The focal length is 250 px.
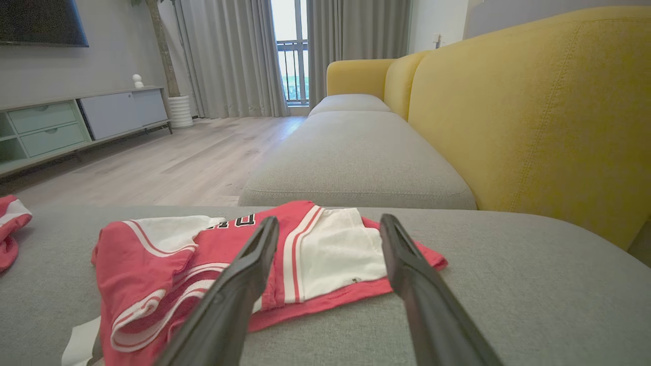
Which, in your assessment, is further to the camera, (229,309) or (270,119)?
(270,119)

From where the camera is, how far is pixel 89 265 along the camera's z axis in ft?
0.918

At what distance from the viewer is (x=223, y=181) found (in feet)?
4.908

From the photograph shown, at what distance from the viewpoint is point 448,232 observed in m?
0.338

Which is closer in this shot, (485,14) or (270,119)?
(485,14)

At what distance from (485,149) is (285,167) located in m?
0.472

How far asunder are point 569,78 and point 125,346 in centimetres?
65.6

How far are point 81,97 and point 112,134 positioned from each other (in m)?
0.343

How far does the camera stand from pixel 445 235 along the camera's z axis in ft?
1.075

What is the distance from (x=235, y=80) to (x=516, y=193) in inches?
148.64

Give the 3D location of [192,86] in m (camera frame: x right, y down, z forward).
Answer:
(-1.885, -1.649, 3.487)

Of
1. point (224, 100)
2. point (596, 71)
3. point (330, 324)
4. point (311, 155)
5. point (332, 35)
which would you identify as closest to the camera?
point (330, 324)

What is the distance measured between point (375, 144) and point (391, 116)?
0.608 m

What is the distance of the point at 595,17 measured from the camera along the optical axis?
0.366 metres

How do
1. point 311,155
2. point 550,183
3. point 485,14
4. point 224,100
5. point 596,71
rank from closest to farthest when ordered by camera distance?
point 596,71, point 550,183, point 311,155, point 485,14, point 224,100

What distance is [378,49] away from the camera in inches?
122.52

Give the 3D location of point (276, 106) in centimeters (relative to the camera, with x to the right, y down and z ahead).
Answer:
(-70.3, -137.0, 352.7)

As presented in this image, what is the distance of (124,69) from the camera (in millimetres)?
2493

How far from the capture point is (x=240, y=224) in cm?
31.1

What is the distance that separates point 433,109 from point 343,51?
2696 millimetres

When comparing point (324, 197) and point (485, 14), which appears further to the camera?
point (485, 14)

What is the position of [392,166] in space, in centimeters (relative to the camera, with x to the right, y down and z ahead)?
(16.2, -9.0, 61.6)

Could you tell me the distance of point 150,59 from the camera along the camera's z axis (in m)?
2.797
